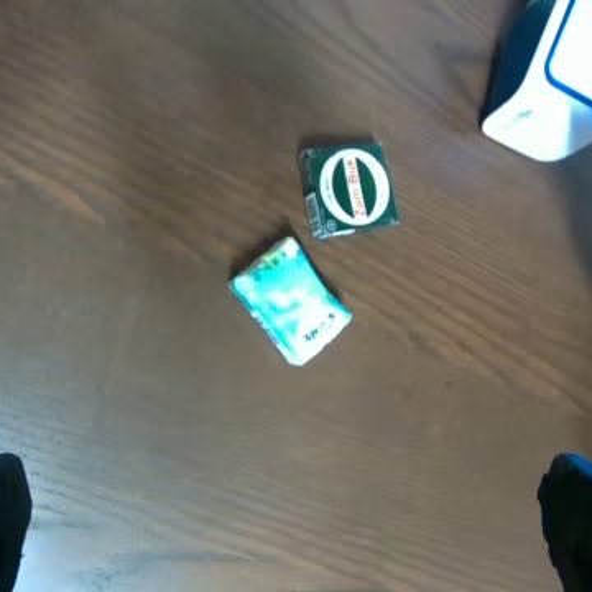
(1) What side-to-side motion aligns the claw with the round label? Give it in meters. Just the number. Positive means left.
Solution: -0.048
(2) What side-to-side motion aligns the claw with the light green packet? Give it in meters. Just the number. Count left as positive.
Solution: -0.008
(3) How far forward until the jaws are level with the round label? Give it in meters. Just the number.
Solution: 0.314
